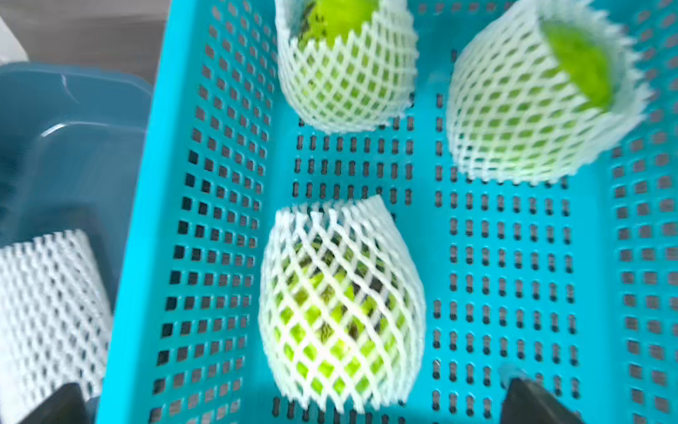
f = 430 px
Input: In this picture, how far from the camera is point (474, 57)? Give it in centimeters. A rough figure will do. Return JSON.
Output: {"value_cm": 23}
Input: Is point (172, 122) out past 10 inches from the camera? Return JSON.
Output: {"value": false}
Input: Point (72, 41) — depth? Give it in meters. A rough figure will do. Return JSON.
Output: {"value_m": 0.32}
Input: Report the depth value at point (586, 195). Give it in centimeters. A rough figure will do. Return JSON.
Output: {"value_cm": 27}
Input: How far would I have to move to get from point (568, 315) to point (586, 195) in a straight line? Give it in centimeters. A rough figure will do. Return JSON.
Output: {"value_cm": 6}
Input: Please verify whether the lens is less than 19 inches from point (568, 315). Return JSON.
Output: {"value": true}
